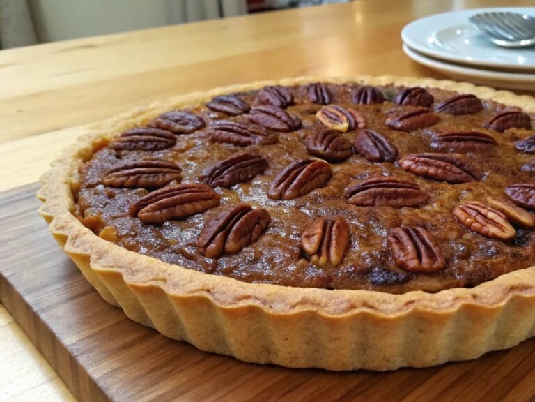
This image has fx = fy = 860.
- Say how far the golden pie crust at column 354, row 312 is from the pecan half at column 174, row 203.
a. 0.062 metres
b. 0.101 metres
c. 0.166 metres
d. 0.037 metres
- b.
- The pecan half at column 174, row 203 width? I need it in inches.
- 0.6 inches
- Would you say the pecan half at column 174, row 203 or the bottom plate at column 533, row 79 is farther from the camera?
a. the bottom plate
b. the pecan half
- a.
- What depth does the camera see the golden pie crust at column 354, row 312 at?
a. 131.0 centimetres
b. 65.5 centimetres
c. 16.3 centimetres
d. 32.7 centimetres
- d.
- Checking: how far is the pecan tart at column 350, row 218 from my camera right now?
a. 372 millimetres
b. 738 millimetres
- a.
